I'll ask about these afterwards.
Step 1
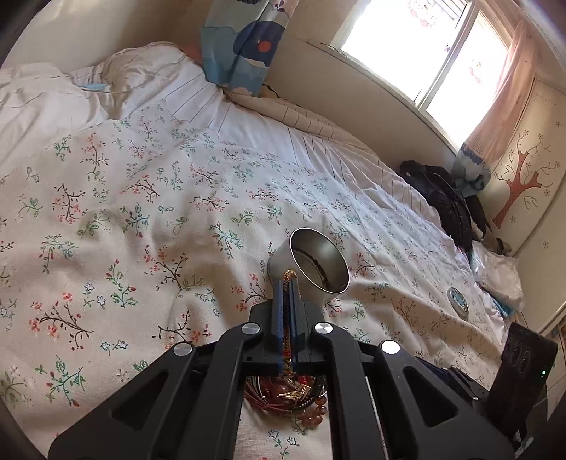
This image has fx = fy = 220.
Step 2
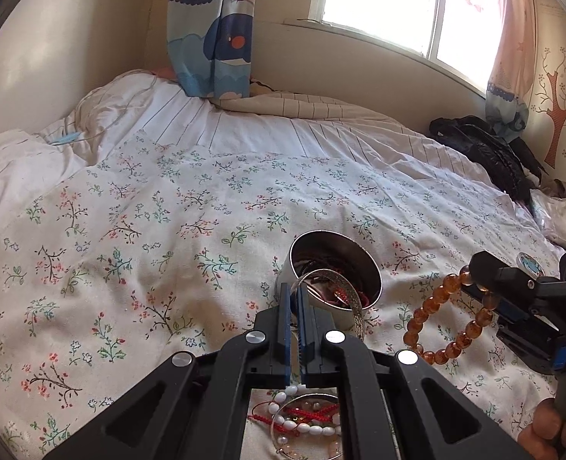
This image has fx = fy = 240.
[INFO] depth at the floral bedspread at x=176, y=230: 11 inches
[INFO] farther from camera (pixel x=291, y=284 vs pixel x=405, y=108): pixel x=405, y=108
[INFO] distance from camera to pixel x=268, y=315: 4 inches
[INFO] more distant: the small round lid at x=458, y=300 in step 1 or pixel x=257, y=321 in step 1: the small round lid at x=458, y=300 in step 1
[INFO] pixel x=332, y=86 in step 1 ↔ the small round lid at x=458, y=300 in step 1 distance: 41 inches
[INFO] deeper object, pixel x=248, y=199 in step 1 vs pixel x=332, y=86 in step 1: pixel x=332, y=86 in step 1
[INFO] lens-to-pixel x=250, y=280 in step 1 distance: 9 inches
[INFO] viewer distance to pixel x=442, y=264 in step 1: 22 inches
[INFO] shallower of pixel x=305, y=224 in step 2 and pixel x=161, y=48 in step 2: pixel x=305, y=224 in step 2
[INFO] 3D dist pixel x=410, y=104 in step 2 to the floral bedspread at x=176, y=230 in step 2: 46 inches
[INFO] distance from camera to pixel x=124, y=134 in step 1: 12 inches
